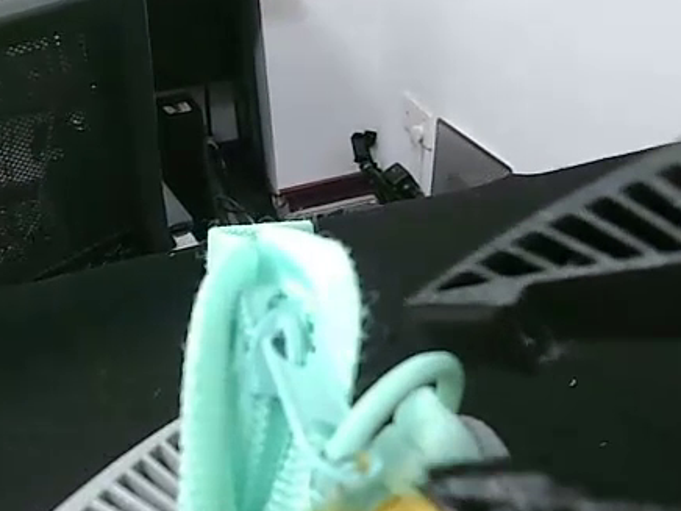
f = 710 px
### Which of these is closer to the viewer: point 389,364 or point 247,302?
a. point 247,302 b. point 389,364
a

### Which of these is closer to the viewer: point 353,82 or point 97,246?
a. point 353,82 b. point 97,246
b

### Which of these is closer to the viewer: point 413,247 or point 14,141?
a. point 413,247 b. point 14,141
a

### Depth of point 503,52 from the viewer?
a. 13.4 cm b. 136.9 cm c. 63.2 cm d. 29.1 cm
b

### How much distance lies between point 97,246 and point 247,302, point to point?
a. 103.0 cm b. 41.0 cm c. 163.3 cm d. 65.0 cm
d

### how far apart point 389,364 and point 413,247
a. 11.3 cm b. 16.3 cm
a

### How far is point 14,141 away from point 503,52?
a. 100.2 cm b. 147.4 cm c. 216.9 cm
a

